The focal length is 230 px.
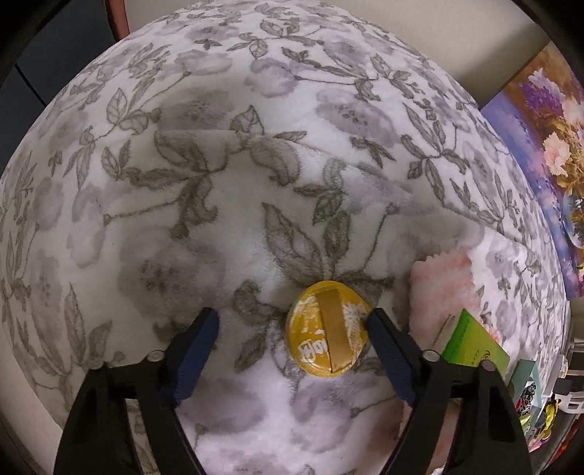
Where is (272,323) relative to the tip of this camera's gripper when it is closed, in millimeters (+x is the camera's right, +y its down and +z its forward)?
(-10, 6, -10)

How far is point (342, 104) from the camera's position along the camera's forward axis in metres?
0.155

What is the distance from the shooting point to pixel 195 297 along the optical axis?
11.5 cm

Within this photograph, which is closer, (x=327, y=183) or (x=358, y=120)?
(x=327, y=183)

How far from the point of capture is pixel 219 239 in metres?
0.123

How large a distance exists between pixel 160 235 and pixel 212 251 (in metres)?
0.035

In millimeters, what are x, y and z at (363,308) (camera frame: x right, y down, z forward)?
(39, 31, 113)

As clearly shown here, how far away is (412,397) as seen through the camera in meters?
0.057

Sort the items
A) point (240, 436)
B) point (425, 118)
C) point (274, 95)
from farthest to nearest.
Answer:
1. point (425, 118)
2. point (274, 95)
3. point (240, 436)

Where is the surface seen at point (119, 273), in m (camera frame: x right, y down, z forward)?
(-0.106, 0.014, 0.109)

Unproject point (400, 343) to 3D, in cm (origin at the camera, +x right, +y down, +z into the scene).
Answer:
(4.4, 3.7, 7.7)

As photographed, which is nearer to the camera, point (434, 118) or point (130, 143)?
point (130, 143)

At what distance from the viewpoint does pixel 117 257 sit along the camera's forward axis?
110mm

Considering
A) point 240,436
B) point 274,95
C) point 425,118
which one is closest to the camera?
point 240,436

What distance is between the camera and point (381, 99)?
166mm

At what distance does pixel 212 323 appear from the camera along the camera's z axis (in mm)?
101

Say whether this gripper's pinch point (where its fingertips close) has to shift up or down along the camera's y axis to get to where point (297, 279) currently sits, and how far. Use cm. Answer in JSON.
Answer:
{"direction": "up", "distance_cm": 1.9}

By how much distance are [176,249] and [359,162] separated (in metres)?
0.134

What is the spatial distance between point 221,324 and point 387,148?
173mm

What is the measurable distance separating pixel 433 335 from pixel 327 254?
8.8cm

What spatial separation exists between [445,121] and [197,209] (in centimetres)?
27.2

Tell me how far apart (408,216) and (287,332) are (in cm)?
10.7

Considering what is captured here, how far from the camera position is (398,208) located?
13.3 centimetres

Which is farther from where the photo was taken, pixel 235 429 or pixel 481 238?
pixel 481 238

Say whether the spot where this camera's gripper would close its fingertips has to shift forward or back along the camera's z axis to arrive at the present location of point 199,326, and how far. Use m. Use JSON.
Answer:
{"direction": "back", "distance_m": 0.041}

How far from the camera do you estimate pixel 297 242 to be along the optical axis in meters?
0.130

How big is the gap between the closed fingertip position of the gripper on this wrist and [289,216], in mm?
55
